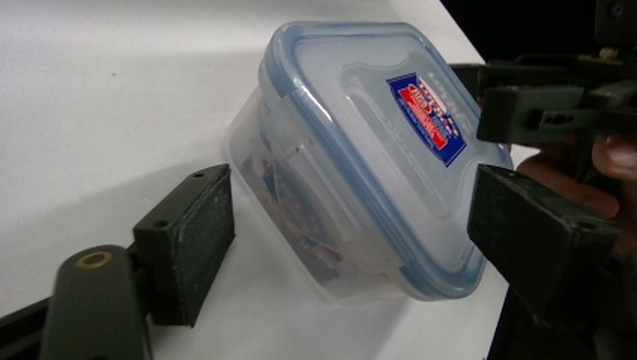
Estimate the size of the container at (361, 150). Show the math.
Physical size ≈ 8.8 cm
Opposite edges: (279, 27), (463, 296)
Size in pixels = √((463 − 279)² + (296 − 27)²) = 326 px
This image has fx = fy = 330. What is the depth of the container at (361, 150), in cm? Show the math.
Depth = focal length × physical size / size in pixels = 330 × 8.8 / 326 = 8.9 cm
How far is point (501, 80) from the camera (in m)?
0.194
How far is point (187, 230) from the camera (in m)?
0.069
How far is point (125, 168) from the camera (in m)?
0.100
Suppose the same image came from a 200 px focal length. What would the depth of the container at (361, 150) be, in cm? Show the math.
Depth = focal length × physical size / size in pixels = 200 × 8.8 / 326 = 5.4 cm
